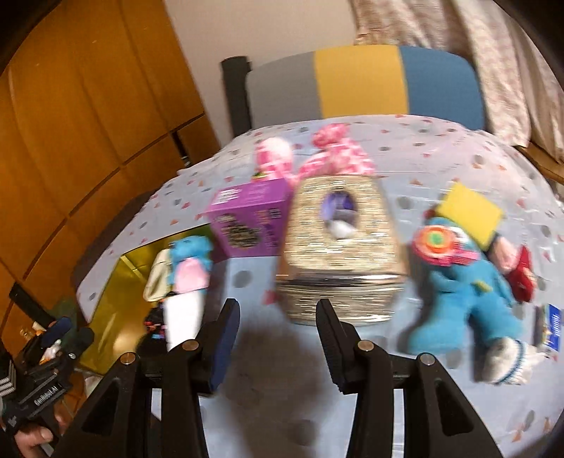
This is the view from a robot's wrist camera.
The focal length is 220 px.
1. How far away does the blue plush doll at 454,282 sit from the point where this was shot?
172 millimeters
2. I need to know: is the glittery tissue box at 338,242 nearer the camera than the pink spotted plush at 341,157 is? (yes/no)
yes
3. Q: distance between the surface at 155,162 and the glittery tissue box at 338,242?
1211 millimeters
